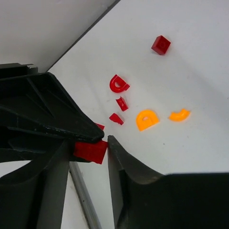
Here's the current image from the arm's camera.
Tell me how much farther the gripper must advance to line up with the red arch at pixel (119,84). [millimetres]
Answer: 293 millimetres
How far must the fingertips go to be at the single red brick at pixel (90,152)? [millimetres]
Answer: 10 millimetres
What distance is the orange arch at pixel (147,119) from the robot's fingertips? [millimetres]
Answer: 302 millimetres
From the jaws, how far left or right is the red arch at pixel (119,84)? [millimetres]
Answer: right 69 millimetres
